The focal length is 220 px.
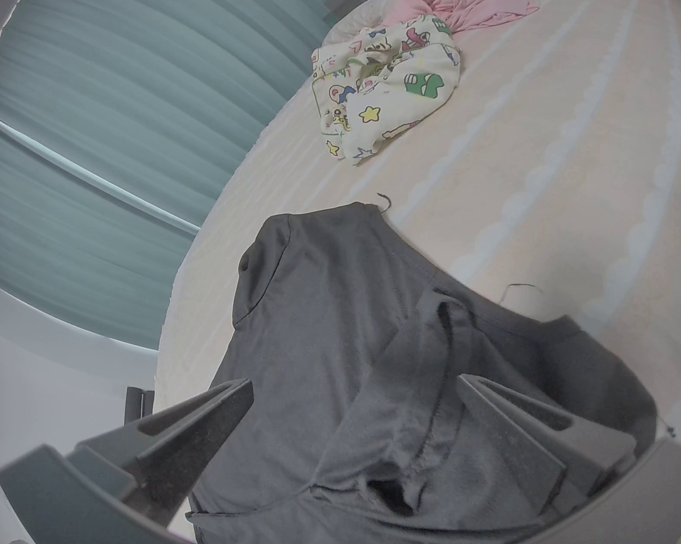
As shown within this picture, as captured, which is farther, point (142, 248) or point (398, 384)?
point (142, 248)

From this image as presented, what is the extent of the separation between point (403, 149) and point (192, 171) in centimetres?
153.0

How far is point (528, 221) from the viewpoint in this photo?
0.367 ft

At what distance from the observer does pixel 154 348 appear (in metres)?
2.014

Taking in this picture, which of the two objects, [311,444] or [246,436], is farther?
[246,436]

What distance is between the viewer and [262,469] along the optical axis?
7.02 inches

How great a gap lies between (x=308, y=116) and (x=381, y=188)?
46.3cm

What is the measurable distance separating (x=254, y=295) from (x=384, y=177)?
221 millimetres

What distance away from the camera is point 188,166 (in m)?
1.189

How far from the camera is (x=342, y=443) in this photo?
0.130 metres

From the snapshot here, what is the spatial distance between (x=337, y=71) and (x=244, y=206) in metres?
0.427

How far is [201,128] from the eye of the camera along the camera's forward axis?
1087mm

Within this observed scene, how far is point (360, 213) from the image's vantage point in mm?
201

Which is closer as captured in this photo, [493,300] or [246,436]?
[493,300]

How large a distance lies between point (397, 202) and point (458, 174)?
0.191 ft

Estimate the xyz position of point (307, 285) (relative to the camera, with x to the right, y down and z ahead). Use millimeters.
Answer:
(-33, 13, 227)

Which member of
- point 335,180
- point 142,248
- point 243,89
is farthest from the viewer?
point 142,248

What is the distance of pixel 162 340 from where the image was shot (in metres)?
0.950

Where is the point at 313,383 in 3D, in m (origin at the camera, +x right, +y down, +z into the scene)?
(-0.023, 0.095, 0.178)

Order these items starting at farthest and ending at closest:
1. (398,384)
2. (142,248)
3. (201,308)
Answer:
(142,248)
(201,308)
(398,384)

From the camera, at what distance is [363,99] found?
0.212m

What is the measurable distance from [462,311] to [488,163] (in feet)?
0.386

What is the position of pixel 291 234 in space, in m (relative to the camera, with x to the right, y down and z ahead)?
(-0.061, -0.046, 0.270)
